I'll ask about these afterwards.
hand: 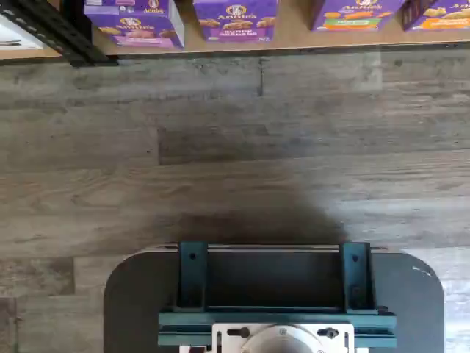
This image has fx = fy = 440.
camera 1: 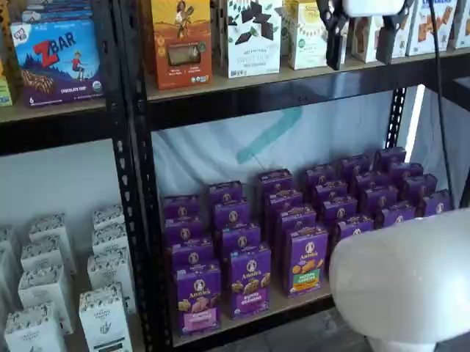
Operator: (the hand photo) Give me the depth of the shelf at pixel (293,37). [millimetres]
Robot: Its depth is about 918 millimeters.
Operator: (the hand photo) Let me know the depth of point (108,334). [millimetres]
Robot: Estimated at 663 millimeters.
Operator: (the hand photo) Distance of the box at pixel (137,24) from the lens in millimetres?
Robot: Around 767 millimeters.
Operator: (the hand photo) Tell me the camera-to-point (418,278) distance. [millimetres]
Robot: I'd estimate 654 millimeters.
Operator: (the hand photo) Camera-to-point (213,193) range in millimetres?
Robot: Point (213,193) sits about 987 millimeters away.
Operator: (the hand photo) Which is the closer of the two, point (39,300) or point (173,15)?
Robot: That's point (173,15).
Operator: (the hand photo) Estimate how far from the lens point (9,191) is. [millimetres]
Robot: 1003 millimeters from the camera.
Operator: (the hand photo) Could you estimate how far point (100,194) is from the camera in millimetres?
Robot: Looks like 996 millimeters.
